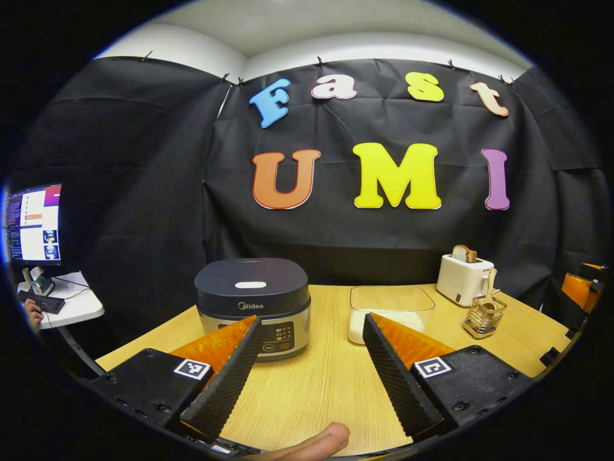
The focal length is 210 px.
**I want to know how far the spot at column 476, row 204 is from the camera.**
The spot at column 476, row 204 sits about 0.556 meters away.

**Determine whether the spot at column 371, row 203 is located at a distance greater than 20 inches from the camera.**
Yes.

